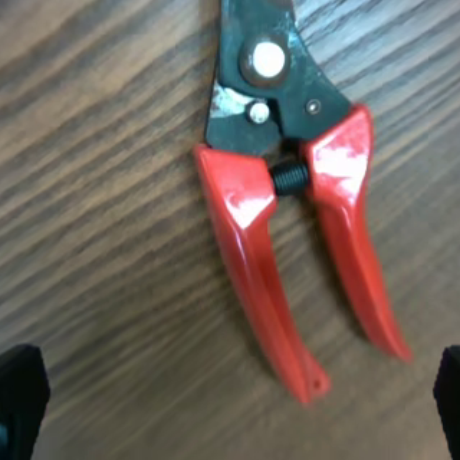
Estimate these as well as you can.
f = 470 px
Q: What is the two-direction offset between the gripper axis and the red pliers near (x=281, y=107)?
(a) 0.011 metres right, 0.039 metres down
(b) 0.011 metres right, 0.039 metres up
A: b
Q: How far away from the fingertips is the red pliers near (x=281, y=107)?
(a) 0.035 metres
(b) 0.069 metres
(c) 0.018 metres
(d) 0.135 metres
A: b
